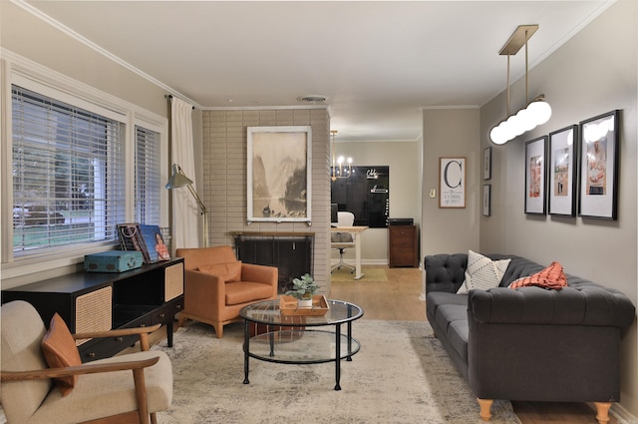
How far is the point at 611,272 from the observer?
9.21 feet

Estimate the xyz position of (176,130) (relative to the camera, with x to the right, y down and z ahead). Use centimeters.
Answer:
(-161, -93, 510)

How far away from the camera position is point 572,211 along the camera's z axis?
3.30 meters

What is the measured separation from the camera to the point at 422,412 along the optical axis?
2.79 meters

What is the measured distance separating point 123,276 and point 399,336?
2570 millimetres

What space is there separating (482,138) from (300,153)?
2.35m

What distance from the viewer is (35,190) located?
3.08m

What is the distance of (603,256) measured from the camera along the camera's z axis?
2.90m

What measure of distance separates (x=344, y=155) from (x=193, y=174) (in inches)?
173

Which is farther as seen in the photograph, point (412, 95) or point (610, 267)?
point (412, 95)

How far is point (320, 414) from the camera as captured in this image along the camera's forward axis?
2.75 meters

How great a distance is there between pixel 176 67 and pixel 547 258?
3679 millimetres

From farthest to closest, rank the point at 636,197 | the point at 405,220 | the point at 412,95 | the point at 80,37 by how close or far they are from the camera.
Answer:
the point at 405,220 > the point at 412,95 > the point at 80,37 > the point at 636,197

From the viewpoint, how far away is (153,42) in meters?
3.54

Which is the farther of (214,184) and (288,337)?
(214,184)

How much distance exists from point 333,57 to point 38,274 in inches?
110

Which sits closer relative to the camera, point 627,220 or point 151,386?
point 151,386

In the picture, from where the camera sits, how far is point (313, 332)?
3.85 meters

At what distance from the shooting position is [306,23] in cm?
314

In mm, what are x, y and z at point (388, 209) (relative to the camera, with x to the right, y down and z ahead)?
(1430, -62, 9297)

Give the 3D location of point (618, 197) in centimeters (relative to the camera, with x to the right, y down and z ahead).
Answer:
(184, -9, 277)

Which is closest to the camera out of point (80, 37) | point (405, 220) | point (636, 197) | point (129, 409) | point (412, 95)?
point (129, 409)

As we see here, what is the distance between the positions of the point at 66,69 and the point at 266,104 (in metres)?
2.74
